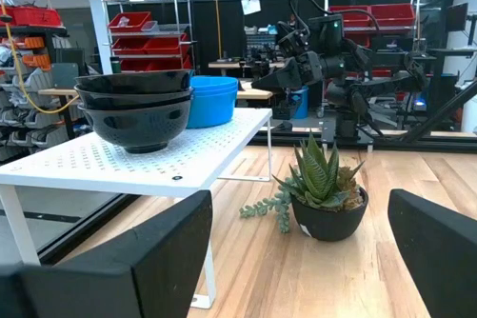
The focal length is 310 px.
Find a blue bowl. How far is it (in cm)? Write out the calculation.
Location: (212, 107)
Edge pixels: (209, 95), (215, 124)
Apparent span = √((215 - 209)² + (124 - 95)²) = 30 px
Actual span ≈ 4.4 cm
Distance = focal length · actual span / apparent span = 310 · 4.4 / 30 = 45.5 cm
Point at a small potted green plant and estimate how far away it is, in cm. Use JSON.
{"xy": [327, 197], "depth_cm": 37.8}
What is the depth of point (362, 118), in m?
0.763
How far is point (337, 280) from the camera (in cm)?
34.9
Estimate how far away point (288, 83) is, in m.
0.608
